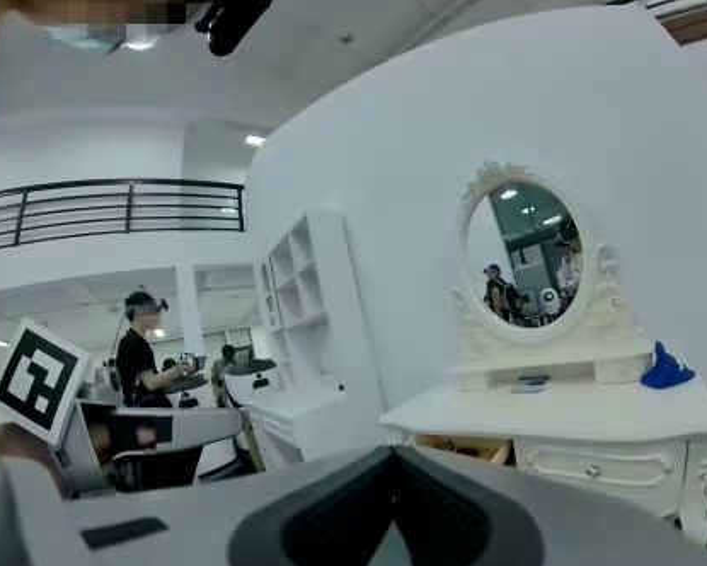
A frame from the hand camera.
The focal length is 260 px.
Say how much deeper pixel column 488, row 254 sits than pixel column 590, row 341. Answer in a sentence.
Pixel column 488, row 254 sits 33.7 cm further back.
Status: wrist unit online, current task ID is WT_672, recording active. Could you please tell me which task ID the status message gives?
The task ID given is WT_672.
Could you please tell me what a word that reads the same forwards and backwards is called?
It is called a palindrome.
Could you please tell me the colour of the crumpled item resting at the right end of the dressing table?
Deep blue
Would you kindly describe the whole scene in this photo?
The view shows a bright indoor space with pale walls, where an ornate dressing table with an oval mirror stands beside a shelving unit. On the left, a person in a dark top and cap is holding some equipment, and there is a railing on an upper level. Dark gripper jaws are visible at the bottom edge.
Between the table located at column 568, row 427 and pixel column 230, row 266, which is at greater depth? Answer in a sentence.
Pixel column 230, row 266 lies farther out.
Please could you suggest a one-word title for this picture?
Workspace
